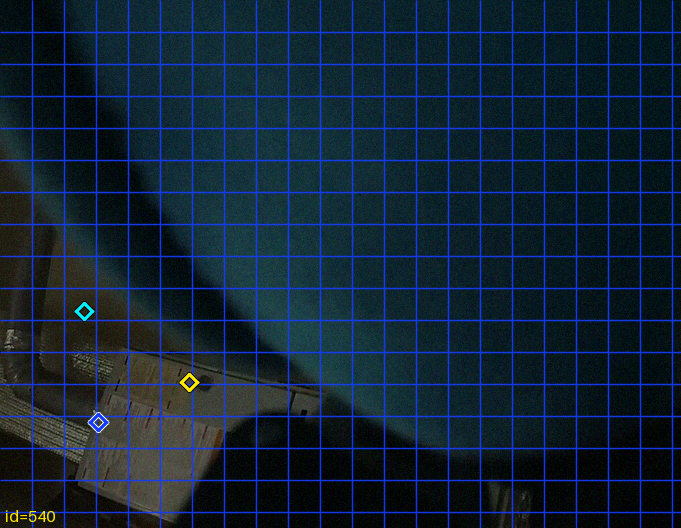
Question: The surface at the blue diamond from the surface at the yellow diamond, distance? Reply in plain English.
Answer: It's about 0.26 m.

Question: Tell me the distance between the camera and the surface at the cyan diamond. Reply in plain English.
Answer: The depth is 2.68 m.

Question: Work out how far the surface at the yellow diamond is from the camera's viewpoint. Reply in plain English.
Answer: About 1.64 m from the camera.

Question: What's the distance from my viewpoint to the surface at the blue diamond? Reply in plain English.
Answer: 1.69 m.

